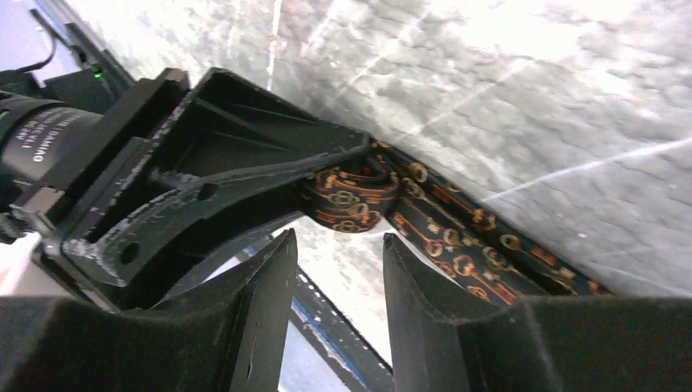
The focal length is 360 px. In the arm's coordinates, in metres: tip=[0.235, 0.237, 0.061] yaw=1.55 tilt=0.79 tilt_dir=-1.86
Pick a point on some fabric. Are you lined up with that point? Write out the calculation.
Fabric: at (385, 187)
Spot straight below the gripper: (393, 198)
Gap right in the picture: about -0.005 m
Gap up in the picture: about 0.004 m
Picture right, in the arm's axes = (cos(yaw), sin(yaw)) = (cos(1.55), sin(1.55)) = (0.021, 1.000)
Picture up, in the arm's axes = (-sin(yaw), cos(yaw)) = (-1.000, 0.021)
Move = gap right * picture right + gap up * picture up = -0.005 * (0.021, 1.000) + 0.004 * (-1.000, 0.021) = (-0.004, -0.005) m
New position = tip + move = (0.235, 0.237) + (-0.004, -0.005) = (0.231, 0.232) m
Length of the move = sqrt((-0.004)^2 + (-0.005)^2) = 0.006 m
Lined up (within 0.02 m)? 0.006 < 0.02, so yes
